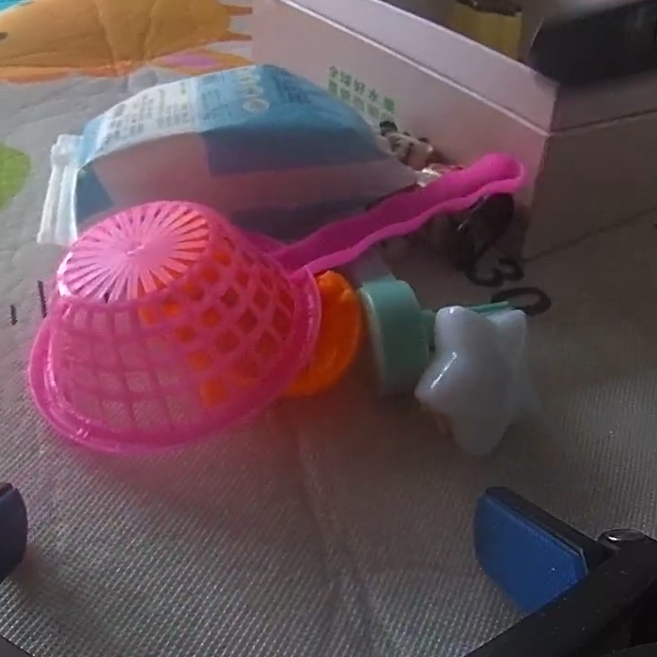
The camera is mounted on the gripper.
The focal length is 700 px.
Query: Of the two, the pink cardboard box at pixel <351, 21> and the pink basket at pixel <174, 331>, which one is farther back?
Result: the pink cardboard box
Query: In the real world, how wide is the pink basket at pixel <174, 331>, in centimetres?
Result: 6.1 centimetres
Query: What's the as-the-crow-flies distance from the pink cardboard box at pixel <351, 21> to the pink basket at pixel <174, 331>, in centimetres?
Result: 18.2 centimetres
